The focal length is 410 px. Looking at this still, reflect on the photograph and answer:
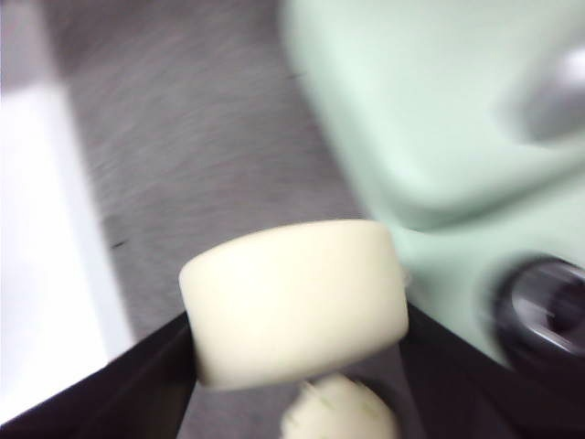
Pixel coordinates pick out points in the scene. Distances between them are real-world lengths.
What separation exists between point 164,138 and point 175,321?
19.0 centimetres

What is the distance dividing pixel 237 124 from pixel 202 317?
0.194m

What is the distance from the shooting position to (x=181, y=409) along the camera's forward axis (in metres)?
0.104

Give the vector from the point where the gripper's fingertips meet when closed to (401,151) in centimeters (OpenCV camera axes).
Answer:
(3.9, -5.6, 4.1)

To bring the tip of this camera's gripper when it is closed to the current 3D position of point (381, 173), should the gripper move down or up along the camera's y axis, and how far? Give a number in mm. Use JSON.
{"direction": "up", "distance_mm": 48}

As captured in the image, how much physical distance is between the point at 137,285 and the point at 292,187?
109 millimetres

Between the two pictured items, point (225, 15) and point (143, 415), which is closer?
point (143, 415)

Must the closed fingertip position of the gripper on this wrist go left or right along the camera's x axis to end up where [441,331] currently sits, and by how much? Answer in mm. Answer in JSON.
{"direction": "right", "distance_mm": 33}

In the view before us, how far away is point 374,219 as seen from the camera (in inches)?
7.81

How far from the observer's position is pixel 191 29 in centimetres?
29.7

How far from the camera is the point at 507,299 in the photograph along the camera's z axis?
6.43 inches

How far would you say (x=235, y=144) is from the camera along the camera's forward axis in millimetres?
267

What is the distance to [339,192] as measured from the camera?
25.3 cm

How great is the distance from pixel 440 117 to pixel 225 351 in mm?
124

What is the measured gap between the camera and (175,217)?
25.5cm

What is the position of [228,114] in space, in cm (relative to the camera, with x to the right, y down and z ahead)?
(-4.7, -6.9, 27.4)

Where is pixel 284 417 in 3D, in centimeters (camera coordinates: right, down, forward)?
(-0.8, 10.5, 21.7)

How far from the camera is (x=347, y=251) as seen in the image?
95mm

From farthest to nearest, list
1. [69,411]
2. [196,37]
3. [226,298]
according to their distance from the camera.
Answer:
[196,37] > [226,298] > [69,411]

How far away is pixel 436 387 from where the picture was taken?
93mm

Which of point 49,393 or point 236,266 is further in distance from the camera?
point 49,393

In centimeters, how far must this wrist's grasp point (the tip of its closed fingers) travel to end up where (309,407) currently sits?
9.7

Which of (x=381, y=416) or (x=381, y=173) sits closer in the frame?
(x=381, y=173)

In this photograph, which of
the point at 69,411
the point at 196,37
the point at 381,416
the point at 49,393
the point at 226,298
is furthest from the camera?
the point at 196,37

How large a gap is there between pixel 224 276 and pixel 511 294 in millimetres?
122

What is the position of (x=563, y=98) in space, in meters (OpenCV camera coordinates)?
(0.089, -0.040, 0.139)
